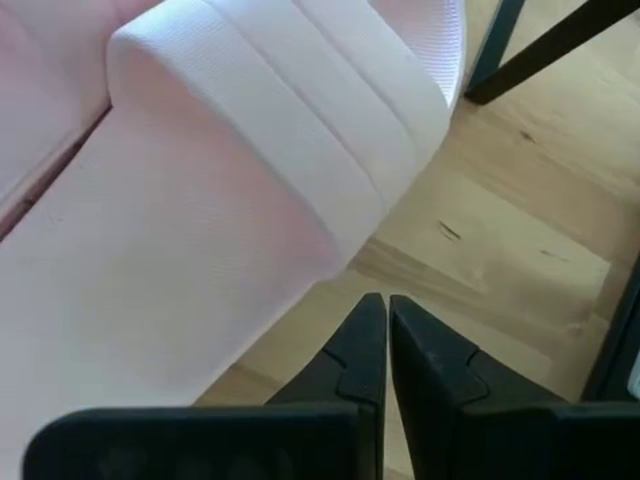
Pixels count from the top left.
(1) How far does point (548,300) sit from point (498,347)? (in centimeters) Digits only.
Solution: 3.5
(2) Tell me how far into the scene point (524,358) sits, measured from the camera. (in centimeters) Digits only.
Solution: 20.0
(3) Could you check if point (426,434) is closer to the camera than 10cm? Return a boolean.
Solution: True
